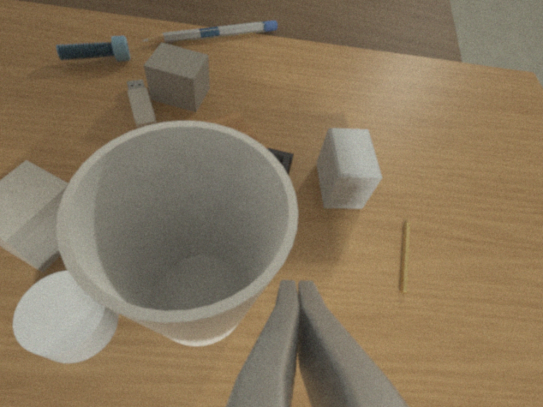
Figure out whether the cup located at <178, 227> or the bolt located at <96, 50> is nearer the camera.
cup
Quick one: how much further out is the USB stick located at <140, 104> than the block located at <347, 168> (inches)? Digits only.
1.9
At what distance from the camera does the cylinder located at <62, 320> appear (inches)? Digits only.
5.9
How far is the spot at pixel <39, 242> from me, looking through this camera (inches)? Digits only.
6.8
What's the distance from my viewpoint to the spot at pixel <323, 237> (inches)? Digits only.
8.5
